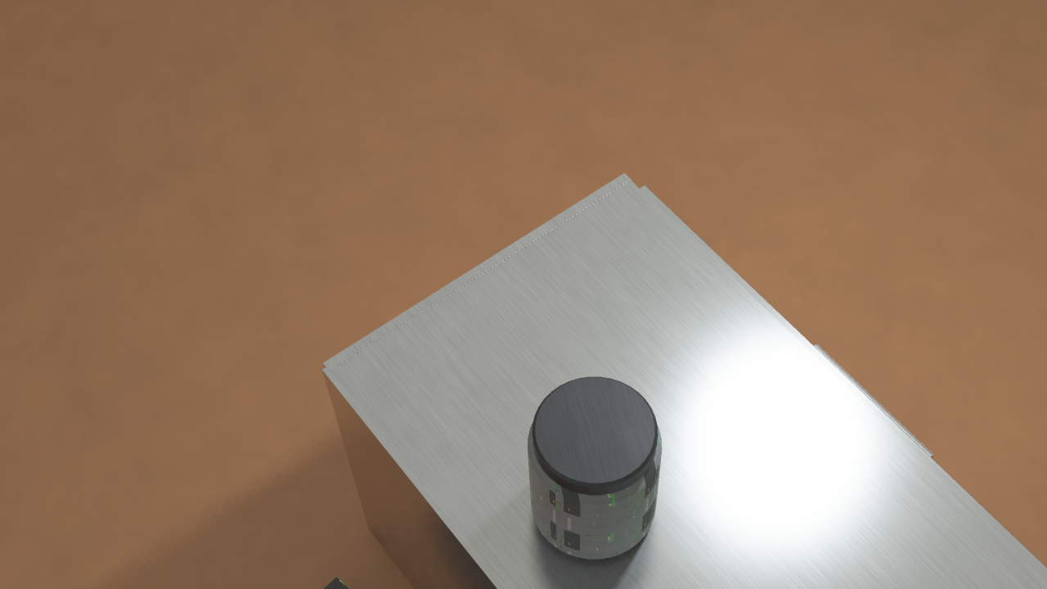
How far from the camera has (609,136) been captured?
154.2 cm

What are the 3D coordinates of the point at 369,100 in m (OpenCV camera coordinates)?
(-0.173, -0.218, 1.583)

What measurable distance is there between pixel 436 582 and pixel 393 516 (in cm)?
6.4

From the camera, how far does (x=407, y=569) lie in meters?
1.228

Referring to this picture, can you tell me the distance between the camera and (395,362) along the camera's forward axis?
1.057 metres

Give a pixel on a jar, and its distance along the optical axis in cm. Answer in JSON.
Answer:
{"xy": [594, 467], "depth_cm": 88.0}

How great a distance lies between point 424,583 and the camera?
1.195 m

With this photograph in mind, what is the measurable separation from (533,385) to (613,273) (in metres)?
0.118

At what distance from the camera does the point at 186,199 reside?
1.512m

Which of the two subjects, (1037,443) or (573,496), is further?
(1037,443)

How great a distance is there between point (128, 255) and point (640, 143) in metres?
0.558

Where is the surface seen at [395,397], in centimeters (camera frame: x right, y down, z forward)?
(-9.4, 7.6, 104.0)

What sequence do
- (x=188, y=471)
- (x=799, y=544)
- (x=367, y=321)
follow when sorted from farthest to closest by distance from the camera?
(x=367, y=321) → (x=188, y=471) → (x=799, y=544)

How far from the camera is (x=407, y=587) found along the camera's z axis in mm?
1256

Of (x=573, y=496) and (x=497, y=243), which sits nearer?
(x=573, y=496)

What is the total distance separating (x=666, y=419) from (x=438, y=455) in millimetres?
167

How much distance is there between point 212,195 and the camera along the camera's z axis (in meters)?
1.513

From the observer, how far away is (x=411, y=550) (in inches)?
45.50
